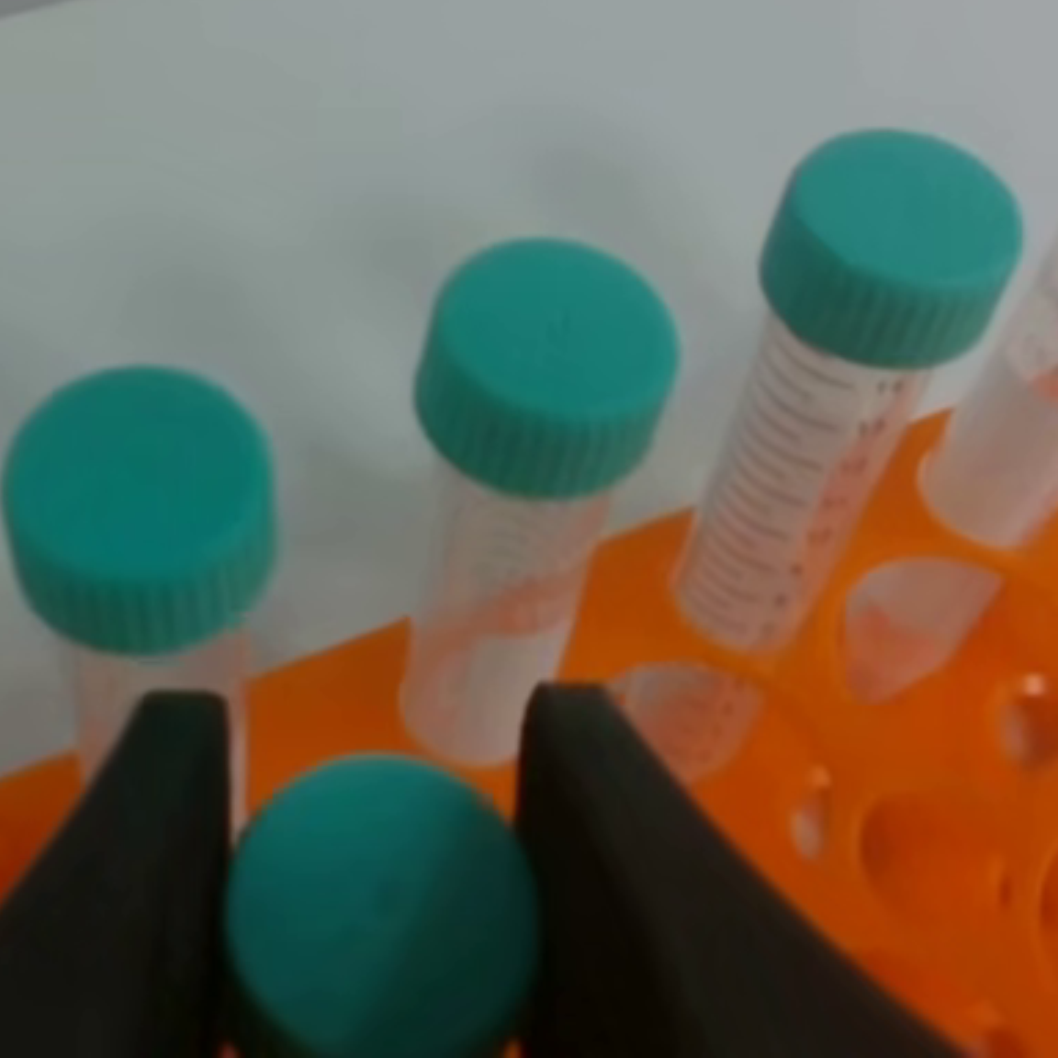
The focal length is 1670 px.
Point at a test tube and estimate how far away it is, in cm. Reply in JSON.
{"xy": [381, 910], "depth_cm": 10.6}
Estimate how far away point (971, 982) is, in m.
0.177
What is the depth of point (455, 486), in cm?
14.3
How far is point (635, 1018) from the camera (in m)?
0.088
